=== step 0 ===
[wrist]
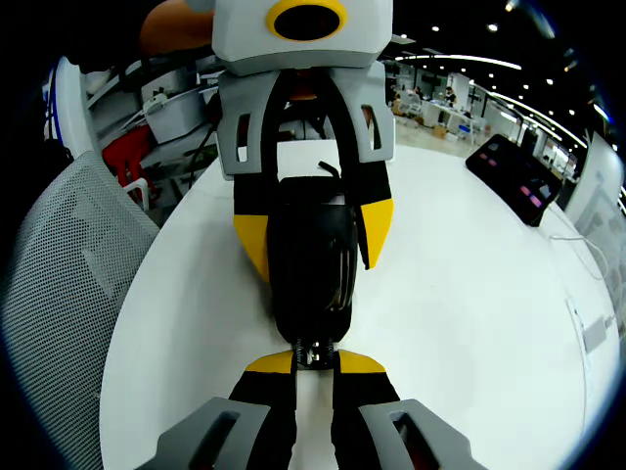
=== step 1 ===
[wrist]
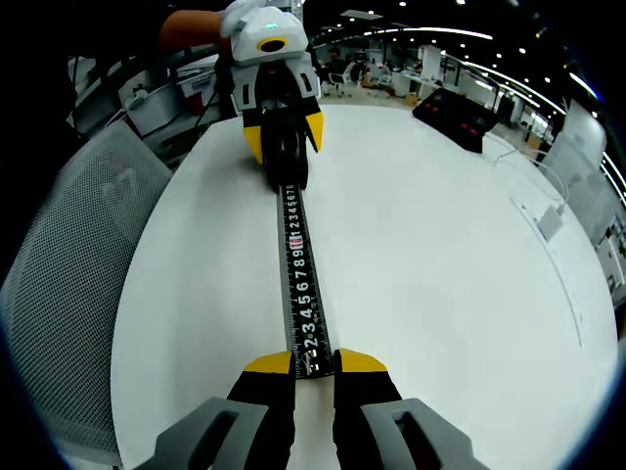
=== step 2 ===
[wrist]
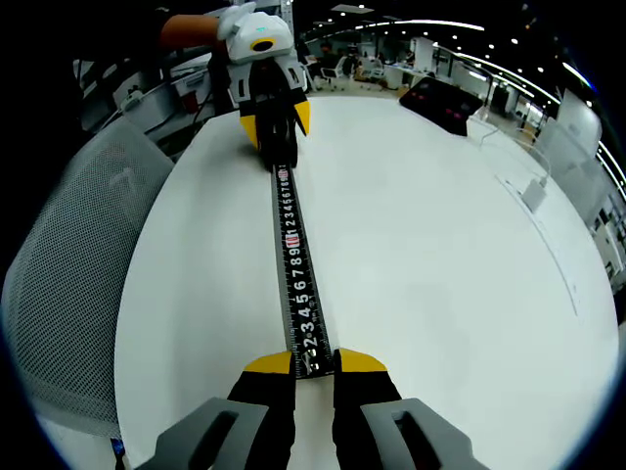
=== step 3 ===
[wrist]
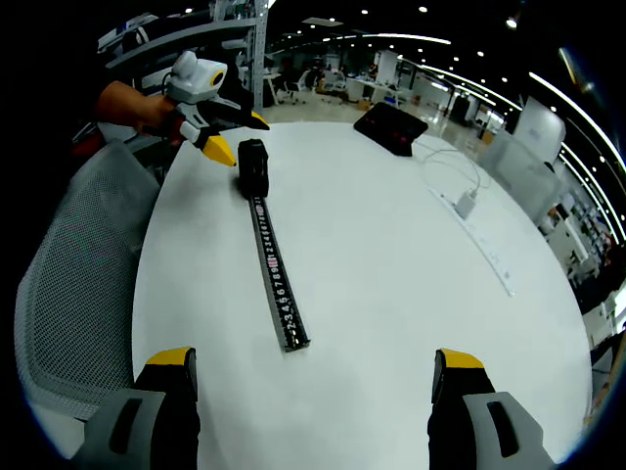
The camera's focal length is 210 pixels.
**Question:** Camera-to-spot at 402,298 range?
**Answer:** The estimated depth of the spot at 402,298 from the camera is 22.9 cm.

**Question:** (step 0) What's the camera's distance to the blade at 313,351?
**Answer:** The z-distance from the camera to the blade at 313,351 is 11.8 cm.

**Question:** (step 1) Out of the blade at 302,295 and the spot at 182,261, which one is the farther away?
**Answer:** Measured from the camera, the farther of the blade at 302,295 and the spot at 182,261 is the spot at 182,261.

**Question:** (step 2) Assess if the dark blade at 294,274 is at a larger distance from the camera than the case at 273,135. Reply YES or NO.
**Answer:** NO

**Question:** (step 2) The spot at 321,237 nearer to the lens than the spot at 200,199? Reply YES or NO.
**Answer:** YES

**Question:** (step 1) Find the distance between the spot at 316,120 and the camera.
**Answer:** From the lens, the spot at 316,120 is about 21.4 cm away.

